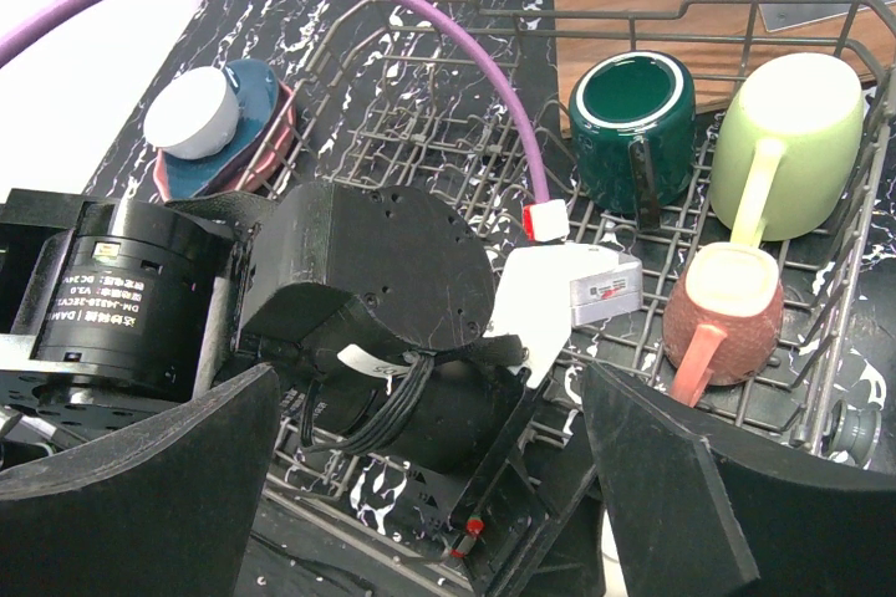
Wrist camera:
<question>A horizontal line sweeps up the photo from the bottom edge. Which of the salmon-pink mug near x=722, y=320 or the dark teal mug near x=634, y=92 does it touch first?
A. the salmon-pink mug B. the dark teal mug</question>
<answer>A</answer>
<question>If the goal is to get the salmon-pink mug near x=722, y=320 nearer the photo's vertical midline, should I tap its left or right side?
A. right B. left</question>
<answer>A</answer>
